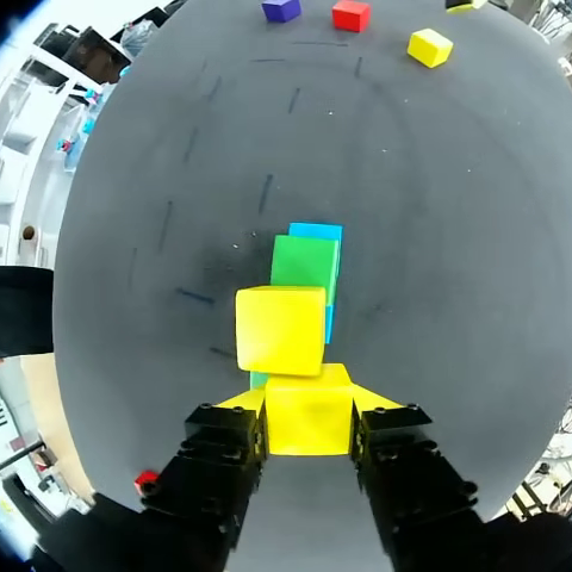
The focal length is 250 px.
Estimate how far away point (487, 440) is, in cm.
16.4
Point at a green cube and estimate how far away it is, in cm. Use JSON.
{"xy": [308, 263], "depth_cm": 11.4}
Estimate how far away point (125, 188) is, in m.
0.187
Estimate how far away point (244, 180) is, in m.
0.174
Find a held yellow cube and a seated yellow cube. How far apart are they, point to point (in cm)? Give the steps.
Held yellow cube: at (308, 420), depth: about 8.4 cm
Seated yellow cube: at (279, 330), depth: about 8.6 cm
Difference in the image plane: about 3.5 cm
Depth difference = 8.6 - 8.4 = 0.2 cm
Distance = sqrt(difference in the image plane^2 + depth difference^2) = sqrt(3.5^2 + 0.2^2) = 3.5 cm
